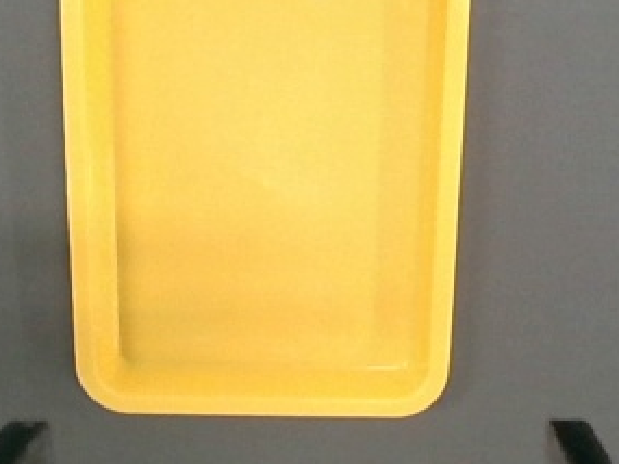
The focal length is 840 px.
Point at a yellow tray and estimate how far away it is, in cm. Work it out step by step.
Position in the image: (263, 174)
Edges: (66, 174), (459, 179)
Span in the image = √((459 - 66)² + (179 - 174)²) = 393 px
Physical span ≈ 26.7 cm
Depth = focal length · physical span / span in the image = 840 · 26.7 / 393 = 57.1 cm
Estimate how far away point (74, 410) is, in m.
0.636
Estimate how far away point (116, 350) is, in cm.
61.8
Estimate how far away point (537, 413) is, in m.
0.641
